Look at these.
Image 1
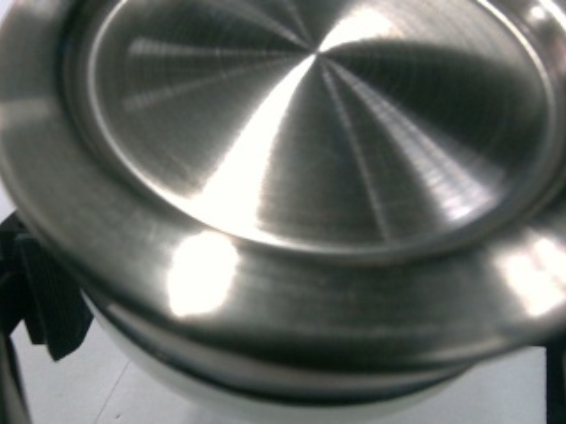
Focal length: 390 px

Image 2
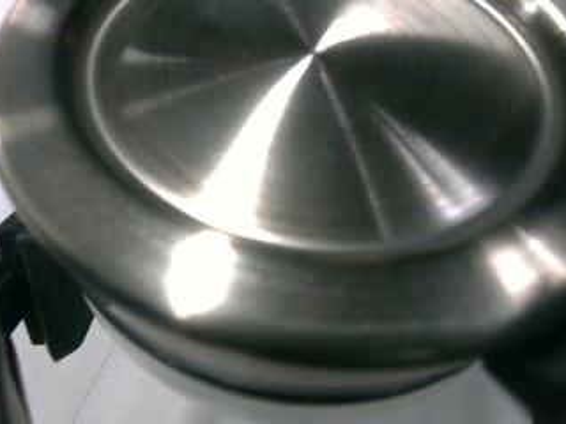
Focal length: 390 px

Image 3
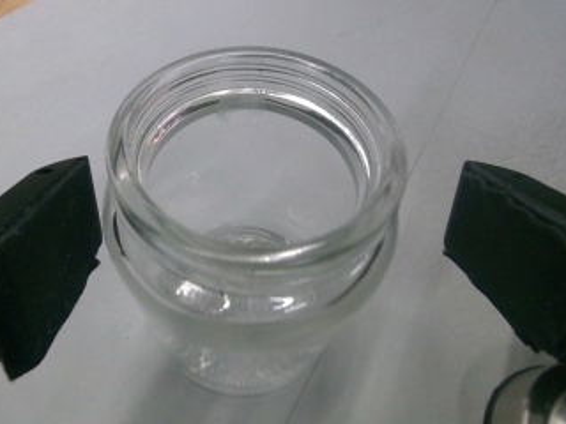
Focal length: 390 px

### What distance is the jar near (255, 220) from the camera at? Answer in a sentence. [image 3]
The range from the camera to the jar near (255, 220) is 190 mm.

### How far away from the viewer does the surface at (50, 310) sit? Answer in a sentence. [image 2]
In camera coordinates, the surface at (50, 310) has a depth of 74 mm.

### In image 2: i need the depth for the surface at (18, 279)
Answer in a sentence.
The distance between the lens and the surface at (18, 279) is 74 mm.

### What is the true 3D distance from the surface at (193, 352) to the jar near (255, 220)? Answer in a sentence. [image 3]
Measured point to point, the surface at (193, 352) and the jar near (255, 220) are 70 mm apart.

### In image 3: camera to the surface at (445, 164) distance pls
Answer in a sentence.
Measured from the camera, the surface at (445, 164) is 225 mm away.

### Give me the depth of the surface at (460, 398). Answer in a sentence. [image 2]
In camera coordinates, the surface at (460, 398) has a depth of 196 mm.

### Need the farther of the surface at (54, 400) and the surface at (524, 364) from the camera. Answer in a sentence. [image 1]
Of the surface at (54, 400) and the surface at (524, 364), the more distant from the viewpoint is the surface at (524, 364).

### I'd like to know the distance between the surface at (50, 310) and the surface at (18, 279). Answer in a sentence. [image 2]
Taking depth into account, the surface at (50, 310) and the surface at (18, 279) are 9 mm apart.

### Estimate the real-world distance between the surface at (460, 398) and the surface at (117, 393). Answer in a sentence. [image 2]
The vector from the surface at (460, 398) to the surface at (117, 393) has a length of 167 mm.

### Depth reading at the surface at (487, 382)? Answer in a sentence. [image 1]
From the lens, the surface at (487, 382) is about 208 mm away.

